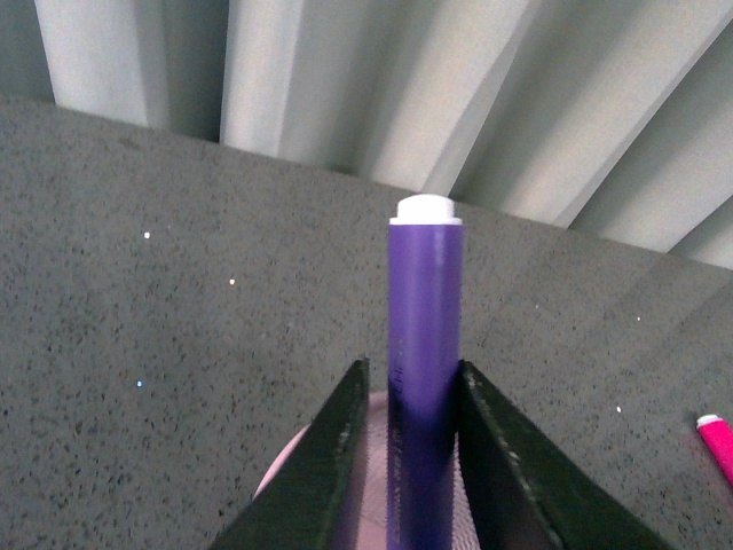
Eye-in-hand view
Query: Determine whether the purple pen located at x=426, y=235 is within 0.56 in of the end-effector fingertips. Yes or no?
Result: no
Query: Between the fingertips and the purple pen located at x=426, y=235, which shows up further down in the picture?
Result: The fingertips are further down in the picture.
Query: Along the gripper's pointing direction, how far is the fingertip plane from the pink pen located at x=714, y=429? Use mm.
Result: Around 128 mm to go.
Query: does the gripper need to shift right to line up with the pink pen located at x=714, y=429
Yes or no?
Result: yes
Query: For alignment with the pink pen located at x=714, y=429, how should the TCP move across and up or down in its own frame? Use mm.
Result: You'd move 216 mm right and 159 mm down.
